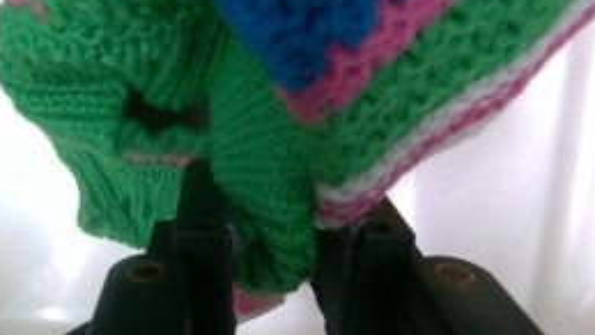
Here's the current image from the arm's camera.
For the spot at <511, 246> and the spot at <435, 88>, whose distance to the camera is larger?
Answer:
The spot at <511, 246>
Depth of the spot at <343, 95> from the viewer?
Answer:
6.7 centimetres
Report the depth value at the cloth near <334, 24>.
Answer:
6.2 centimetres
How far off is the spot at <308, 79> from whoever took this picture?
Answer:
6.5 centimetres
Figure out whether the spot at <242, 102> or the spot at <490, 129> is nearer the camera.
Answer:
The spot at <242, 102>
